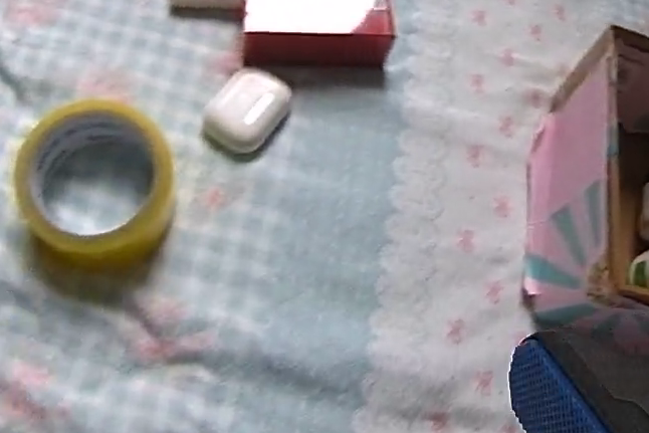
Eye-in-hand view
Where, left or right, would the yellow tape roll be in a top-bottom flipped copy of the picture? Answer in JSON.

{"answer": "left"}

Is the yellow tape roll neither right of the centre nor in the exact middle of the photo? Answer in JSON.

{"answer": "yes"}

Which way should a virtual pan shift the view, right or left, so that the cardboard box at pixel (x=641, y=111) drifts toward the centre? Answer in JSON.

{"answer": "right"}

